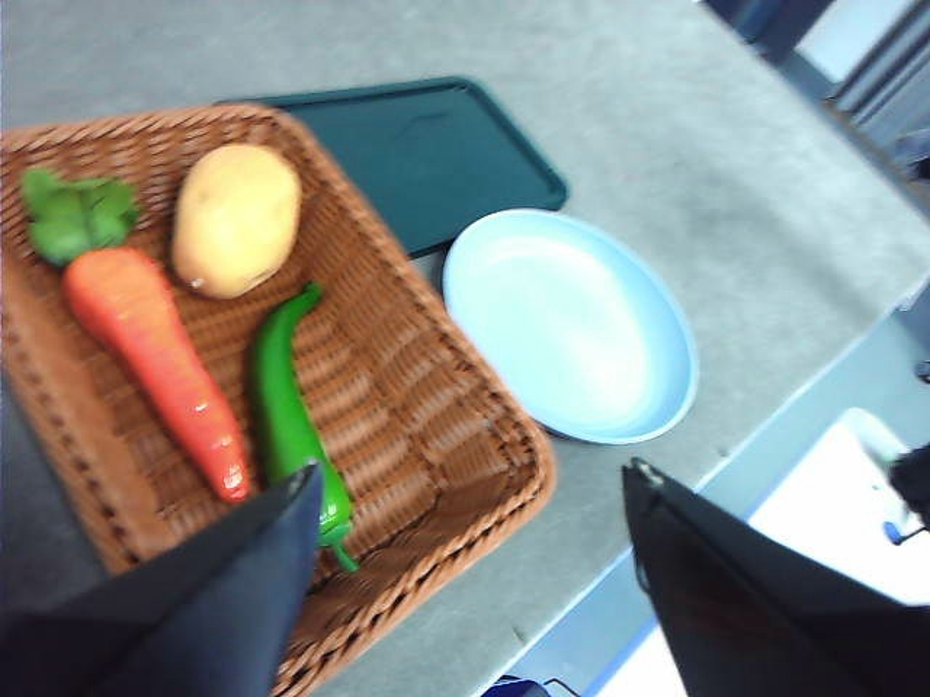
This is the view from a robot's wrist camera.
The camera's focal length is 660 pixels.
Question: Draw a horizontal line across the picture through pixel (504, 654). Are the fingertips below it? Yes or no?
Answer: No.

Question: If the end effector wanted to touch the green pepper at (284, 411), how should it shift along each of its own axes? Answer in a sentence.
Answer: Measured from the fingertips in the gripper frame, the green pepper at (284, 411) lies 9.1 centimetres left, 6.6 centimetres down and 17.0 centimetres forward.

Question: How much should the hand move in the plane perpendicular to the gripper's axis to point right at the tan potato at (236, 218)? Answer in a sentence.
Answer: For a straight-on approach to the tan potato at (236, 218), shift the end effector 12.1 centimetres left and 1.7 centimetres up.

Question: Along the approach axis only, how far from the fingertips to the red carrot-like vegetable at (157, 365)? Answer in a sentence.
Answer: In the pointing direction, the distance still to close between the jaws and the red carrot-like vegetable at (157, 365) is 16.3 centimetres.

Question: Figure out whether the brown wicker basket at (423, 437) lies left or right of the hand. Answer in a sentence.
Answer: With respect to the fingers, the brown wicker basket at (423, 437) is located on the left.

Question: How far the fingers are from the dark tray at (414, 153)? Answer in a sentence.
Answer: The Euclidean distance from the gripper fingertips to the dark tray at (414, 153) is 44.4 centimetres.

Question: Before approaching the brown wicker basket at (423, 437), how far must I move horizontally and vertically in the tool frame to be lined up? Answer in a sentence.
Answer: In the tool frame, pointing the fingers straight at the brown wicker basket at (423, 437) calls for a shift of 2.9 centimetres left and 10.1 centimetres down.

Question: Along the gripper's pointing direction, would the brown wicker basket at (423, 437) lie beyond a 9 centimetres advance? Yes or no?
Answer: yes

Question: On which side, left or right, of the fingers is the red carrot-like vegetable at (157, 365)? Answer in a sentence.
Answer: To center on the red carrot-like vegetable at (157, 365), the arm must translate left.

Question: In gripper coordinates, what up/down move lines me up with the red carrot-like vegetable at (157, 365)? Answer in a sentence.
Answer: The gripper's vertical error to the red carrot-like vegetable at (157, 365), expressed in its own frame, is 4.0 centimetres down.

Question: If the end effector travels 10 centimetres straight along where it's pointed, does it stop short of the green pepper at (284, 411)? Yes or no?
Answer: yes

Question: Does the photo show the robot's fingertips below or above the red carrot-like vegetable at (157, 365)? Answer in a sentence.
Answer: In the photo, the robot's fingertips are below the red carrot-like vegetable at (157, 365).

